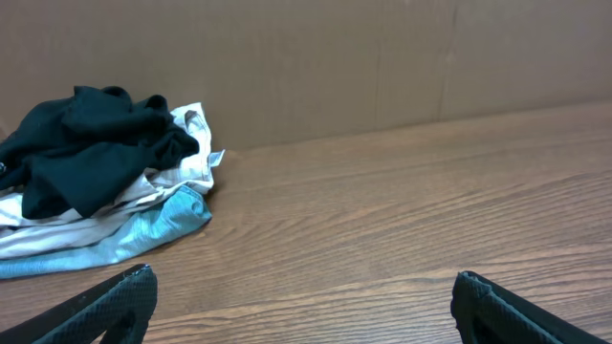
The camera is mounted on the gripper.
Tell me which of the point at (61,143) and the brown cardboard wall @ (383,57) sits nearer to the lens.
Looks like the point at (61,143).
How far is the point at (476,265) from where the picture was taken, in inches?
The camera is 12.3 inches from the point at (476,265).
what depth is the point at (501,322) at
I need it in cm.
The depth is 7.3 centimeters.
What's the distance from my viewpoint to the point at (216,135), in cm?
It's about 59.4 centimeters away.
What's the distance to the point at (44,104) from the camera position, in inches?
It's about 16.9 inches away.
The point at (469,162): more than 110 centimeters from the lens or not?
nope
